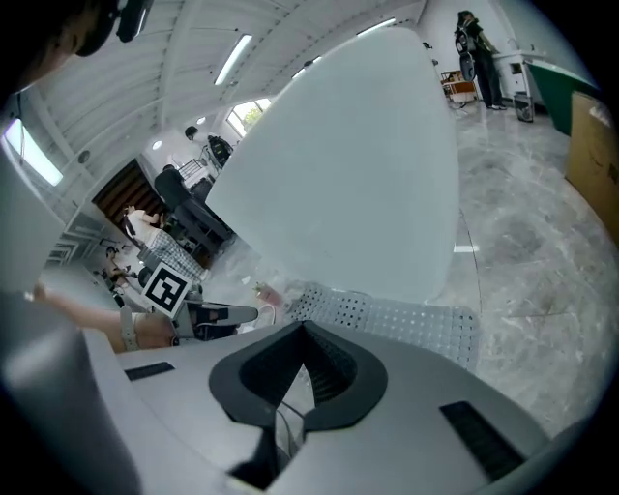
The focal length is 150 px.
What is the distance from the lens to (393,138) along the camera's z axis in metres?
0.130

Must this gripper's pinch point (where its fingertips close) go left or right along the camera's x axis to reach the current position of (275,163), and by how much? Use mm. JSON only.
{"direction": "left", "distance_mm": 49}

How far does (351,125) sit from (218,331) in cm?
35.4

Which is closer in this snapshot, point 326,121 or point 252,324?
point 326,121

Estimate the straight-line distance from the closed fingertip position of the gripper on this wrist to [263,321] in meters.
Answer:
0.707

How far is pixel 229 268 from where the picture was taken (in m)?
1.511

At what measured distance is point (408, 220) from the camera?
0.684 feet

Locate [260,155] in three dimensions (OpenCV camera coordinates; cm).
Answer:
(-8.2, -16.6, 22.6)

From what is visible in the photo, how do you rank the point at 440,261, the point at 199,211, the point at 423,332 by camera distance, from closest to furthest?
the point at 440,261
the point at 423,332
the point at 199,211

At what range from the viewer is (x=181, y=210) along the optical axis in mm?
1667

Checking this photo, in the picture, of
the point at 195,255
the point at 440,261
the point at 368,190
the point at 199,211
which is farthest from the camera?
the point at 195,255

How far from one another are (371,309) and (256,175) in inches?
20.21

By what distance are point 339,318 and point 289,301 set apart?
263 millimetres

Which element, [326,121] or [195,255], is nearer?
[326,121]

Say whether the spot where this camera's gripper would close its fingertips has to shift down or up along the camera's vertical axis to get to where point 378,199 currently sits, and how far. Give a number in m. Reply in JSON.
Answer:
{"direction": "up", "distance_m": 0.129}

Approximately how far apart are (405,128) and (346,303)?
0.530 m

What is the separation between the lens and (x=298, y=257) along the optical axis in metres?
0.521

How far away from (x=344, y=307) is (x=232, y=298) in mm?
917

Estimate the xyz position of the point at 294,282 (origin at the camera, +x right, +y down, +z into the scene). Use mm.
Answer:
(-68, 177, 762)

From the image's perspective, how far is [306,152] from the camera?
0.628 ft

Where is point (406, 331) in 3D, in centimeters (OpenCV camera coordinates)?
(29.0, 23.9, 34.8)

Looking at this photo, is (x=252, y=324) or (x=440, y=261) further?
(x=252, y=324)

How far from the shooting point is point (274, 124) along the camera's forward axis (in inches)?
6.67

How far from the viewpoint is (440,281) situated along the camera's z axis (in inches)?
11.17

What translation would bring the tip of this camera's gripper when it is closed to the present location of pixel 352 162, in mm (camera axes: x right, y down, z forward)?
(68, -170, 71)

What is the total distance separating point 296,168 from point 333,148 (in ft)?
0.240

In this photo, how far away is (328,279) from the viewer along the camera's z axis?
0.556m
